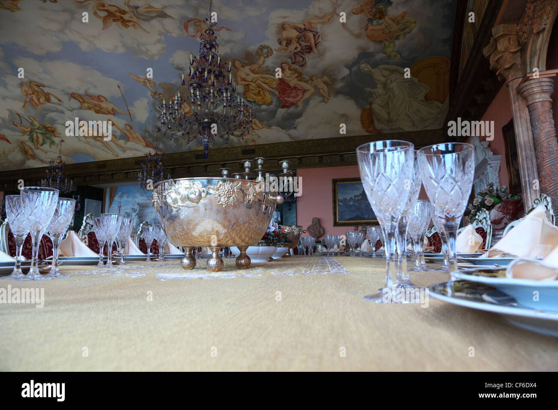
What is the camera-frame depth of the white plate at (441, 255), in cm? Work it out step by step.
Edge pixels: (424, 255), (480, 255)
True size across the view ≈ 25.6 cm
Size in the image = 480 - 424 = 56 px
Focal length ≈ 320 px
Depth = focal length · true size / size in the image = 320 · 25.6 / 56 = 146.3 cm
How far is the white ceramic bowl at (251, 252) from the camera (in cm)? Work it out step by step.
Edge pixels: (230, 249), (276, 249)
True size across the view ≈ 23.4 cm
Size in the image = 276 - 230 = 46 px
Depth = focal length · true size / size in the image = 320 · 23.4 / 46 = 162.8 cm
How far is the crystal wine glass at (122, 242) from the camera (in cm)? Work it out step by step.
Edge pixels: (129, 218), (119, 265)
True size across the view ≈ 21.8 cm
Size in the image = √((129 - 119)² + (265 - 218)²) = 48 px
Depth = focal length · true size / size in the image = 320 · 21.8 / 48 = 145.3 cm
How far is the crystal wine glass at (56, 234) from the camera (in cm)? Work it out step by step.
Edge pixels: (63, 198), (55, 277)
True size across the view ≈ 25.5 cm
Size in the image = √((63 - 55)² + (277 - 198)²) = 79 px
Depth = focal length · true size / size in the image = 320 · 25.5 / 79 = 103.3 cm
